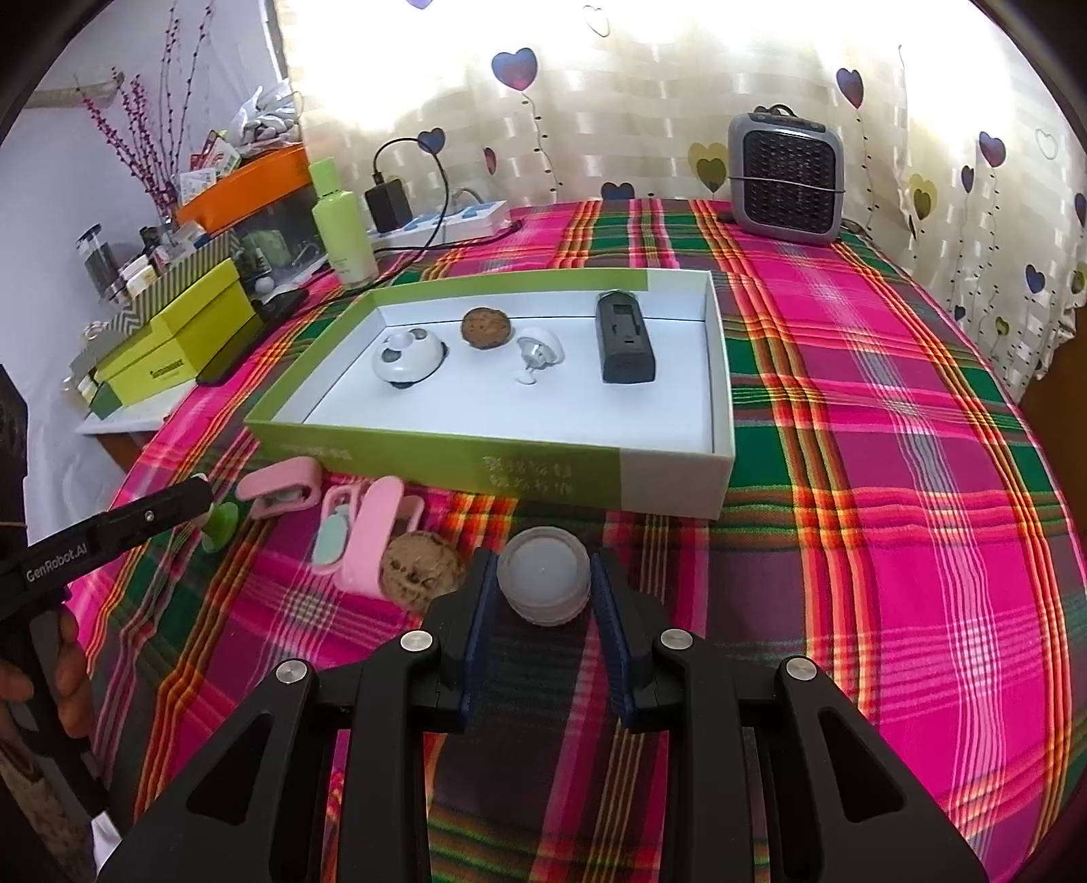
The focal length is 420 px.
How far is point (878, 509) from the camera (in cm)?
13.0
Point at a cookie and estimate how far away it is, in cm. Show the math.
Location: (484, 326)
Edge pixels: (482, 348), (490, 308)
Apparent size = sqrt((490 - 482)**2 + (348 - 308)**2) = 41 px
True size ~ 2.4 cm
Distance from the camera = focal length * true size / apparent size = 420 * 2.4 / 41 = 24.6 cm
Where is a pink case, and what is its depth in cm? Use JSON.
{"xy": [265, 482], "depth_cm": 17.4}
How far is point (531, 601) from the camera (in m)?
0.112
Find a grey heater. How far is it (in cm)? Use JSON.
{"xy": [787, 167], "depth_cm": 26.5}
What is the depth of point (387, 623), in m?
0.141
